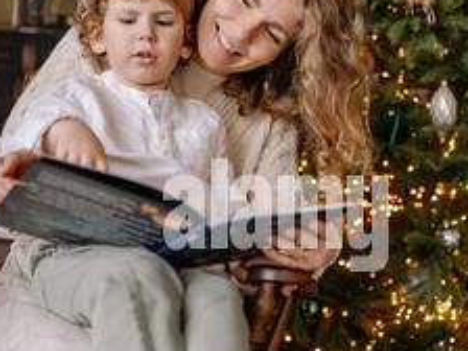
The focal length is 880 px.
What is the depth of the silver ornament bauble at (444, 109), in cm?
216.4
